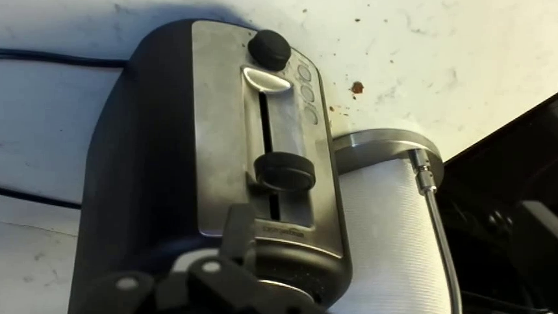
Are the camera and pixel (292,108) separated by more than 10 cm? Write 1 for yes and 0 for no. 1
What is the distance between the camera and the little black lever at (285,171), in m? 0.257
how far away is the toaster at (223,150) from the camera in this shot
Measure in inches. 10.5
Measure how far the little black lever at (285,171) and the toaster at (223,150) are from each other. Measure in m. 0.038
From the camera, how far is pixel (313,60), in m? 0.389
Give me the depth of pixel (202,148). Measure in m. 0.264
